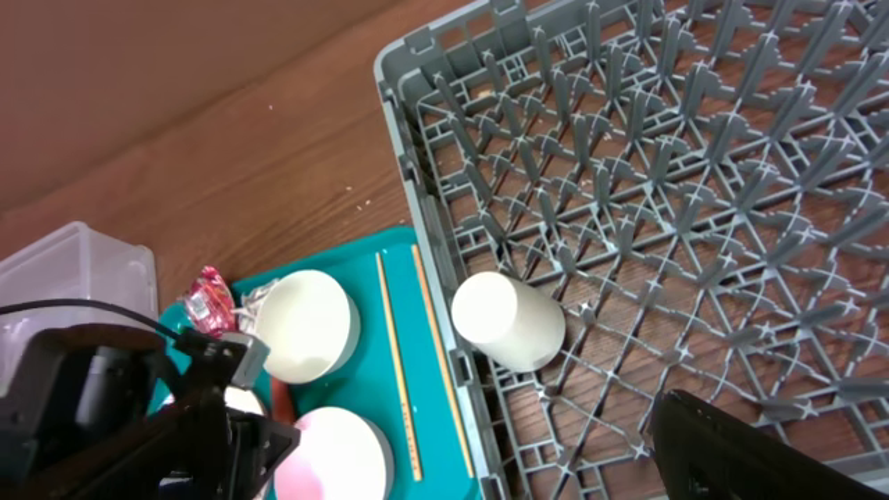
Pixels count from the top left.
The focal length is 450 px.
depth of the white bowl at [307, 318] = 480 mm.
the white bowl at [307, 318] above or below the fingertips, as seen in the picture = Above.
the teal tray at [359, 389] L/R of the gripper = Left.
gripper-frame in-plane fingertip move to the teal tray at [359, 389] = Left 90 mm, down 268 mm.
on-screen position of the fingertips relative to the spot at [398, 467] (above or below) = Above.
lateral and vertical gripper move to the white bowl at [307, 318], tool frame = Left 144 mm, down 197 mm.
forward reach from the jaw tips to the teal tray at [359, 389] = 304 mm.
